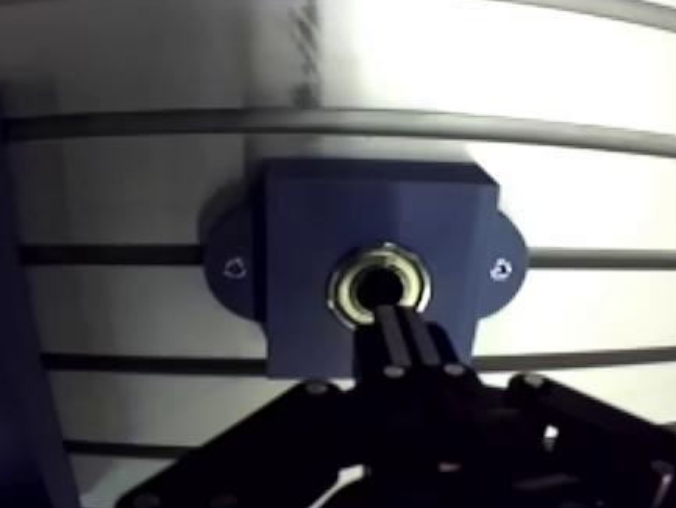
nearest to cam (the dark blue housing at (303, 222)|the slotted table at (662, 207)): the dark blue housing
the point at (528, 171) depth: 21.1cm
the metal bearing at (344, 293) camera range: 19.1cm
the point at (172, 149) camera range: 19.7cm
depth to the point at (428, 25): 18.6cm
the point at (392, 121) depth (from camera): 20.5cm
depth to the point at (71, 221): 20.4cm
